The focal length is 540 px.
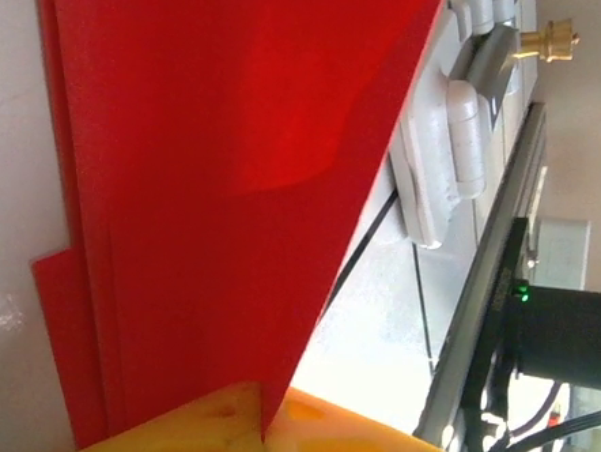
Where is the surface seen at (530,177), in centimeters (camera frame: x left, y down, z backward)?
(-21.7, -4.6, -53.1)

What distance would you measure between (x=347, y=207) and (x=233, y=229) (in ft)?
0.063

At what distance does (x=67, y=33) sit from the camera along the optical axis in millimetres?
68

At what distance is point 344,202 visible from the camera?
0.087 m

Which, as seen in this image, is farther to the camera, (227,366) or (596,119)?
(596,119)

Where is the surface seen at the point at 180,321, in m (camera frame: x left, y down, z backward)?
(0.020, 0.016, -0.087)

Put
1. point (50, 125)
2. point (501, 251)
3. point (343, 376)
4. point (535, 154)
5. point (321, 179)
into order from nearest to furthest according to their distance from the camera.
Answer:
point (50, 125), point (321, 179), point (343, 376), point (501, 251), point (535, 154)

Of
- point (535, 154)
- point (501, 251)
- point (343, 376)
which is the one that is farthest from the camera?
point (535, 154)

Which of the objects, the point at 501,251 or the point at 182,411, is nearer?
the point at 182,411

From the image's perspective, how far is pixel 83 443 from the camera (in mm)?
77

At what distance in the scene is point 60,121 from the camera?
0.069 metres

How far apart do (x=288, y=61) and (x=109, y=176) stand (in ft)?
0.119

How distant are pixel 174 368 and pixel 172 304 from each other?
0.010 meters

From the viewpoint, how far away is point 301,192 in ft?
0.293

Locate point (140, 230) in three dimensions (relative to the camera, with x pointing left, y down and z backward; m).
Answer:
(0.025, 0.001, -0.081)

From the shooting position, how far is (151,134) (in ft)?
0.263

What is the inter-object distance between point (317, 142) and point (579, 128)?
60.6 cm

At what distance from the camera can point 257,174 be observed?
9.0 centimetres

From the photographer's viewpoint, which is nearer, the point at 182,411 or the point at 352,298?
the point at 182,411

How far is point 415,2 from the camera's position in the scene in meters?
0.088

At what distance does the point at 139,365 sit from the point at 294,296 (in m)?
0.027

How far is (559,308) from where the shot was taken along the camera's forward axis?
361mm

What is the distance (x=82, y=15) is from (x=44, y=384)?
0.165ft
